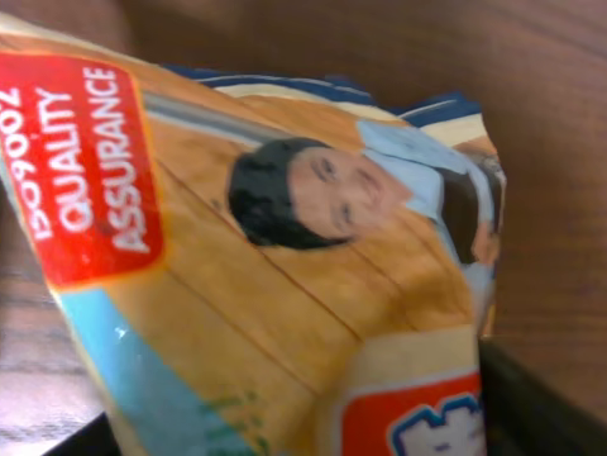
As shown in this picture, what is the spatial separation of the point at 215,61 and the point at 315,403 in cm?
9.4

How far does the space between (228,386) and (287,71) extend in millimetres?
93

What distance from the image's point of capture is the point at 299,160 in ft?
0.218

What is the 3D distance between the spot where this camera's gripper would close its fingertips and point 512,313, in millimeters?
88

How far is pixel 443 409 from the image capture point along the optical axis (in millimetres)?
66

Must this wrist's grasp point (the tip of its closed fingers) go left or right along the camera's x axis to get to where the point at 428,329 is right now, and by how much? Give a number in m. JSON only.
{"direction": "right", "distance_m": 0.017}

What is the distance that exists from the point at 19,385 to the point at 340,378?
8.5 cm

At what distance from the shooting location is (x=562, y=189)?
0.501 ft

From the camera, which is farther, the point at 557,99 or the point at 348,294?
the point at 557,99

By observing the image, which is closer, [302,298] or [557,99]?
[302,298]

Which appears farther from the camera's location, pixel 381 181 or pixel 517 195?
pixel 517 195

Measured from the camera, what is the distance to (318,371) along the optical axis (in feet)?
0.204

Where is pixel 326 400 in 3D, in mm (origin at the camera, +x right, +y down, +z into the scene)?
(4, 27, 63)

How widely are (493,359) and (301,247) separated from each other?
0.044 metres

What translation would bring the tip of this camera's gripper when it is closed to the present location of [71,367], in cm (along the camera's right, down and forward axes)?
(-6.2, 0.1, 1.0)

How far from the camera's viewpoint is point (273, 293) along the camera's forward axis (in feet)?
0.201

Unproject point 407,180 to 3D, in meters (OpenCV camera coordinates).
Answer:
(0.019, -0.009, 0.073)

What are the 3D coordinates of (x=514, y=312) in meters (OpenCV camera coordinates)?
(0.076, 0.030, 0.145)

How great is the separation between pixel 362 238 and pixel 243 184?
0.068ft

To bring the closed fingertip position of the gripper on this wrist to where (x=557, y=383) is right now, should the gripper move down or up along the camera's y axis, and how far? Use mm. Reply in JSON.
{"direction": "down", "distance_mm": 25}

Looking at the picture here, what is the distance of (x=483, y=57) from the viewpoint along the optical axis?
0.468ft

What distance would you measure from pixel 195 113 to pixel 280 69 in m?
0.063

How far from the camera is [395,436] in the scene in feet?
0.213

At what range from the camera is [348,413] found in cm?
6.4

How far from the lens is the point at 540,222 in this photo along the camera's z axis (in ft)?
0.490
